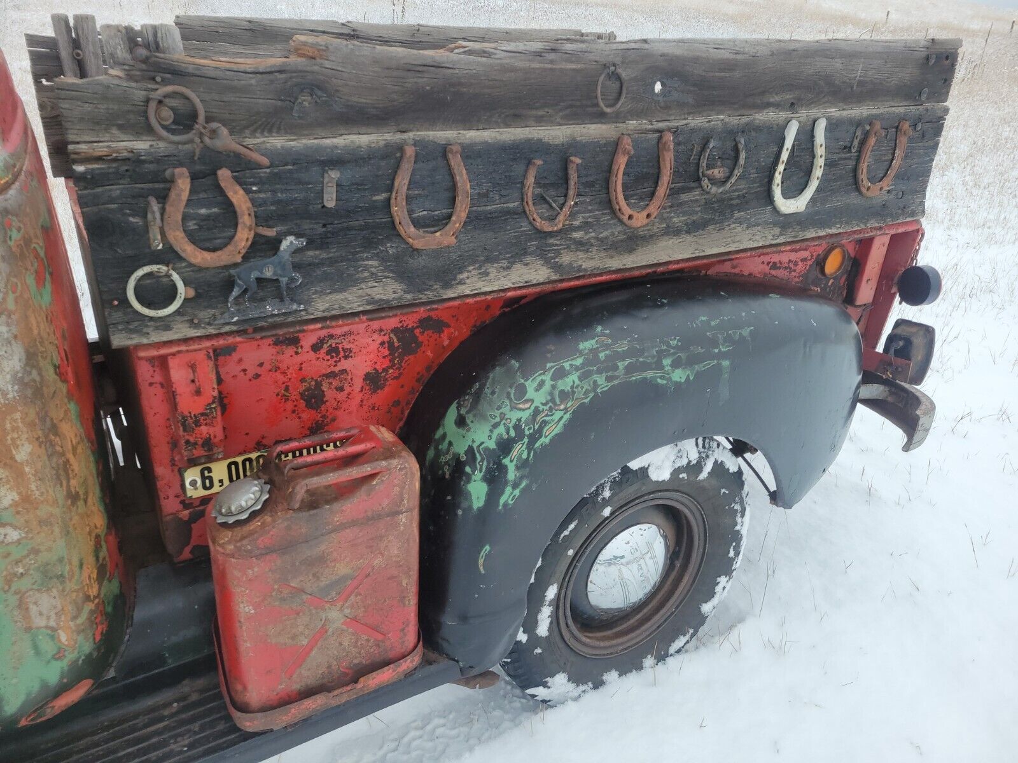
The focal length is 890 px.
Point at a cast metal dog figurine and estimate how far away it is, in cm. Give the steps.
Position in the image: (266, 273)
Edge pixels: (227, 323), (306, 240)
Size in the image = √((306 - 227)² + (323 - 240)²) = 115 px
Actual size ≈ 17.5 cm
Depth = focal length × actual size / size in the image = 890 × 17.5 / 115 = 135.4 cm
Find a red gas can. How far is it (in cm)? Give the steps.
Position in the image: (315, 575)
Edge pixels: (275, 727), (354, 428)
Size in the image = √((354 - 275)² + (727 - 428)²) = 309 px
Actual size ≈ 51.0 cm
Depth = focal length × actual size / size in the image = 890 × 51.0 / 309 = 146.9 cm
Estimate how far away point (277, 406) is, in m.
1.545
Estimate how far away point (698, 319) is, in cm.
174.0
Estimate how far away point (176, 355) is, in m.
1.372
